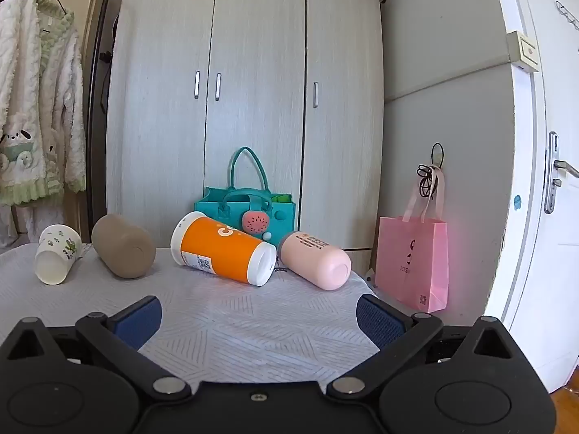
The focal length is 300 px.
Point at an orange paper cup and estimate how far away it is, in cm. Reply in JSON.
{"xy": [203, 244], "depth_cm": 40.9}
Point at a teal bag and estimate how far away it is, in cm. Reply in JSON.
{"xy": [228, 205], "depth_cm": 84.8}
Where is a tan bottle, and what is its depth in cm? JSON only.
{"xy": [121, 244], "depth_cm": 36.8}
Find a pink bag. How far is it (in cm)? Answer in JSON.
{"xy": [413, 247], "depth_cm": 83.9}
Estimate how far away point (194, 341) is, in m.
0.267
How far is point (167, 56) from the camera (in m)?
0.892
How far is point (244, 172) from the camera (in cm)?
103.2
